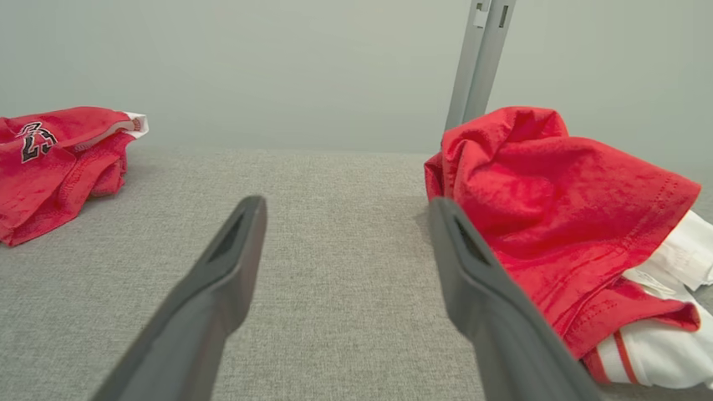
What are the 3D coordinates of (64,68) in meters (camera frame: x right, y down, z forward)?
(-0.487, -0.222, 0.634)

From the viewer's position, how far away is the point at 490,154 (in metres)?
0.282

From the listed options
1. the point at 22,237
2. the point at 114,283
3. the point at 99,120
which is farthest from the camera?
the point at 99,120

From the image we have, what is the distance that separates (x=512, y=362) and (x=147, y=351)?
6.0cm

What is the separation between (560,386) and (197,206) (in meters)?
0.310

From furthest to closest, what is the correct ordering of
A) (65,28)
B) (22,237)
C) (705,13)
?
(705,13)
(65,28)
(22,237)

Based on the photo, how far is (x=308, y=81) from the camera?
696mm

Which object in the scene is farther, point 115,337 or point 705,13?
point 705,13

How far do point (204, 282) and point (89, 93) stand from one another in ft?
2.471

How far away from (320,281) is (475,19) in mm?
584

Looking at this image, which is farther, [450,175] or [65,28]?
[65,28]

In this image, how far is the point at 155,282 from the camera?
0.253 m

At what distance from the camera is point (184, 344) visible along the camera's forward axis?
0.219 feet

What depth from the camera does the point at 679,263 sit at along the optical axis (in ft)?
0.914

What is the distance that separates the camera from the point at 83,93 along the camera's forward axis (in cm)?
65.9

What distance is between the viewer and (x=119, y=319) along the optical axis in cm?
22.7

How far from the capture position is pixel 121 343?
215 millimetres

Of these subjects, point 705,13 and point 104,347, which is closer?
point 104,347

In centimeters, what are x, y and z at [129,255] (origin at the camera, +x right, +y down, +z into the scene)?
(-15.7, 3.8, 27.1)

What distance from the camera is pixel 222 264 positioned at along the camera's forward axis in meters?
0.080

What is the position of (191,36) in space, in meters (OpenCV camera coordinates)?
(-0.267, -0.267, 0.634)

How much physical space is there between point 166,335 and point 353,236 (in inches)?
9.63

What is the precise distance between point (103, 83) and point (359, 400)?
691 millimetres
